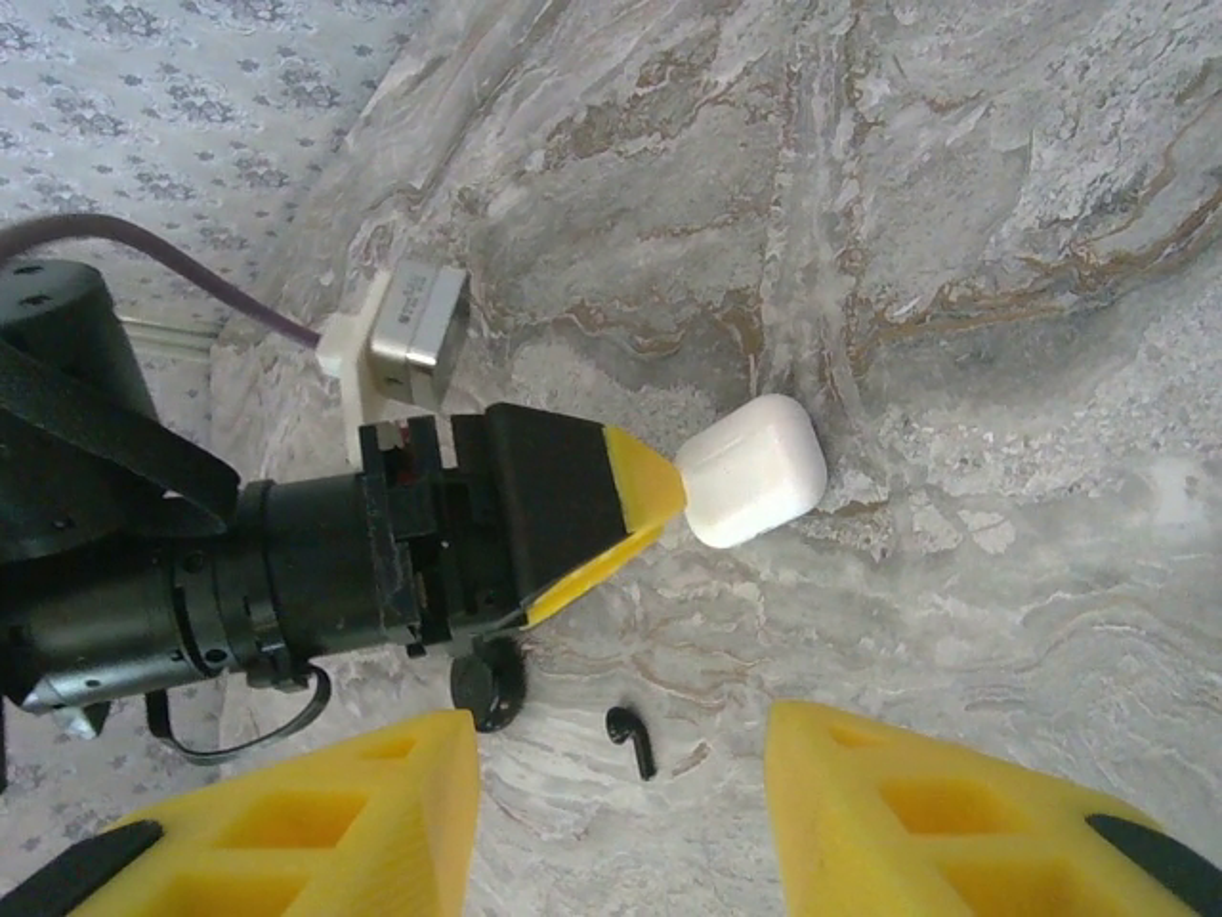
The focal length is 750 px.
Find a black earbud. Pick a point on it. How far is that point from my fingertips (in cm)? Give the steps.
Where the fingertips would meet: at (622, 741), depth: about 9.3 cm
Black earbud: at (625, 726), depth: about 31.4 cm
Forward = object depth - fingertip depth = 31.4 - 9.3 = 22.1 cm
Right of the fingertips: about 0.4 cm
Down from the fingertips: about 7.8 cm
Total distance = sqrt(forward^2 + right^2 + down^2) = sqrt(22.1^2 + 0.4^2 + 7.8^2) = 23.4 cm
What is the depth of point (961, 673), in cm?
22.2
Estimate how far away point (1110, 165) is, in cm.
20.3
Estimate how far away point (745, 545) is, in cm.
28.5
